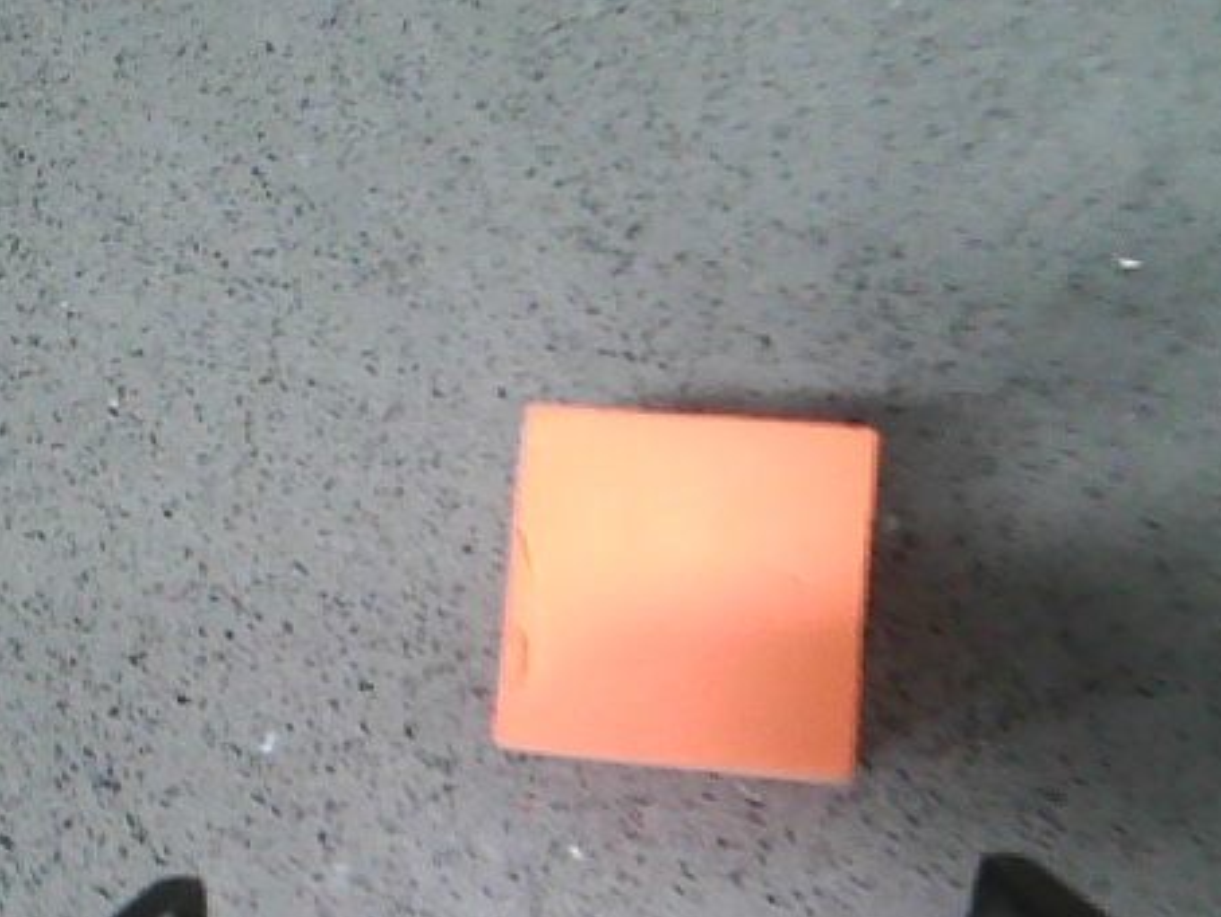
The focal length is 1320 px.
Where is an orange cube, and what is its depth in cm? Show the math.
Pixel: (687, 590)
Endpoints: (509, 577), (865, 605)
Span in pixels = √((865 − 509)² + (605 − 577)²) = 357 px
Actual span ≈ 6.1 cm
Depth = focal length × actual span / span in pixels = 1320 × 6.1 / 357 = 22.6 cm
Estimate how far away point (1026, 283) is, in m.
0.287
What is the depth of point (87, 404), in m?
0.307
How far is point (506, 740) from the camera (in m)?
0.226
